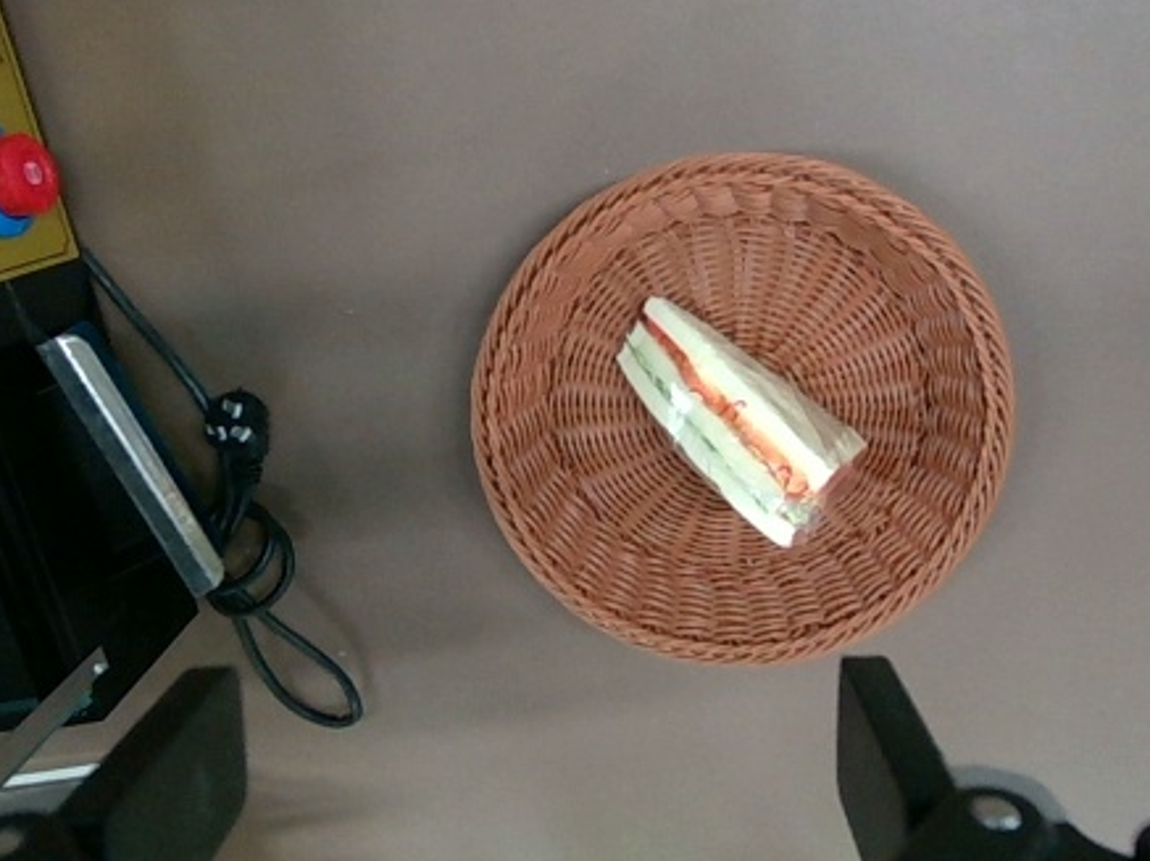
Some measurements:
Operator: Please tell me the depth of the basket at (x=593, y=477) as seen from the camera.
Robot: 611mm.
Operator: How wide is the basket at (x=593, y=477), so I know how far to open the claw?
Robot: 294mm.
